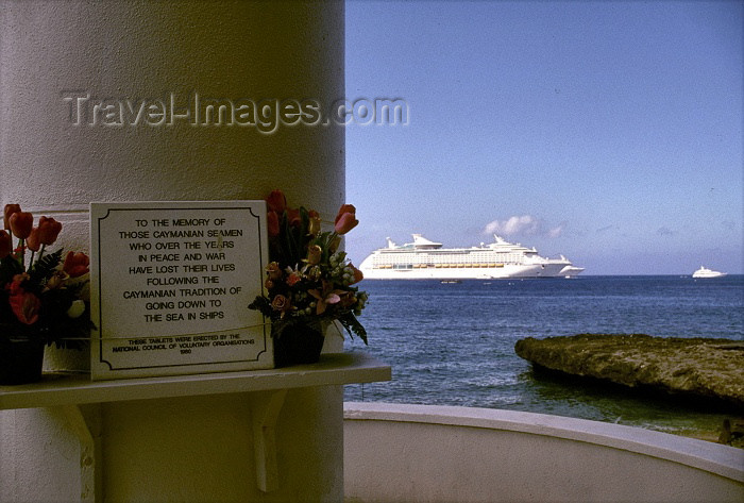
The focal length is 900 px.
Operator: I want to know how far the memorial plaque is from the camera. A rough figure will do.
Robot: The camera is 2.4 meters from the memorial plaque.
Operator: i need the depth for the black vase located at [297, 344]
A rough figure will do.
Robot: 2.4 meters.
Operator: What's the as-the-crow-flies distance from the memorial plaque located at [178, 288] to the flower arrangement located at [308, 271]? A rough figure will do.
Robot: Roughly 0.3 meters in a straight line.
